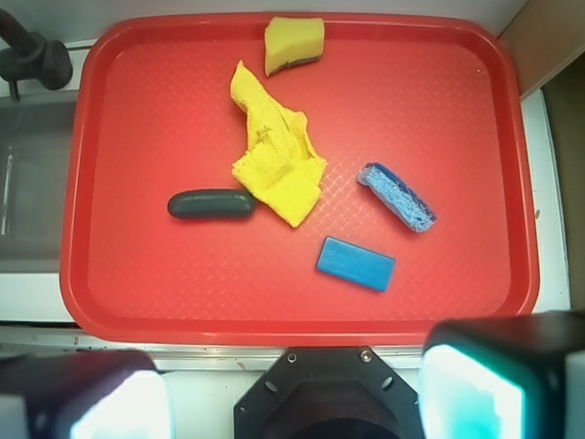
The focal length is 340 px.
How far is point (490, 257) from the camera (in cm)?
29.8
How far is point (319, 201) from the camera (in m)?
0.30
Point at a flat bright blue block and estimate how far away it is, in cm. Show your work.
Pixel: (356, 263)
Opposite edges: (320, 252), (392, 277)
Apparent size = sqrt((392 - 320)**2 + (277 - 252)**2) = 76 px
True size ~ 6.3 cm
Depth = focal length * true size / apparent size = 340 * 6.3 / 76 = 28.2 cm
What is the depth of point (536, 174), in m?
0.31
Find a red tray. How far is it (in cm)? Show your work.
Pixel: (171, 291)
Opposite edges: (69, 180), (529, 180)
Apparent size = 529 - 69 = 460 px
True size ~ 40.5 cm
Depth = focal length * true size / apparent size = 340 * 40.5 / 460 = 29.9 cm
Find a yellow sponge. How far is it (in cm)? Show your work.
Pixel: (293, 43)
Opposite edges: (265, 46), (323, 46)
Apparent size = 323 - 265 = 58 px
True size ~ 5.3 cm
Depth = focal length * true size / apparent size = 340 * 5.3 / 58 = 31.1 cm
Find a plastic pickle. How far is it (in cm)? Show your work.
Pixel: (213, 204)
Opposite edges: (168, 204), (256, 204)
Apparent size = 256 - 168 = 88 px
True size ~ 7.3 cm
Depth = focal length * true size / apparent size = 340 * 7.3 / 88 = 28.2 cm
